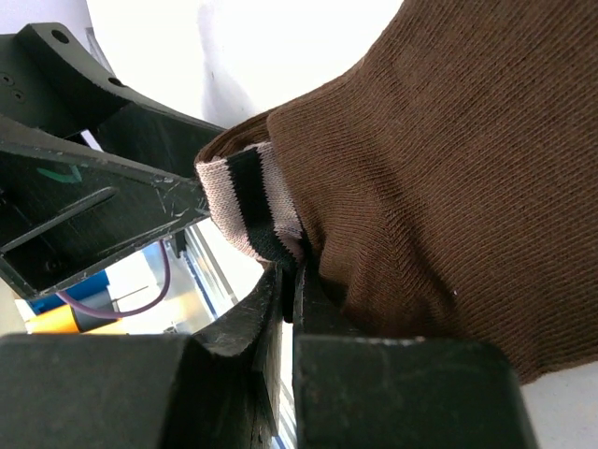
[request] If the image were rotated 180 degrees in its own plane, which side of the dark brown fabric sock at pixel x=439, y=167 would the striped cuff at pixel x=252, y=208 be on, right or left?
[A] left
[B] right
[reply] B
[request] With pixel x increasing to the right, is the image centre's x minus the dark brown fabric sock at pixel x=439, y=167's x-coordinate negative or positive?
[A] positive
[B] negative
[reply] B
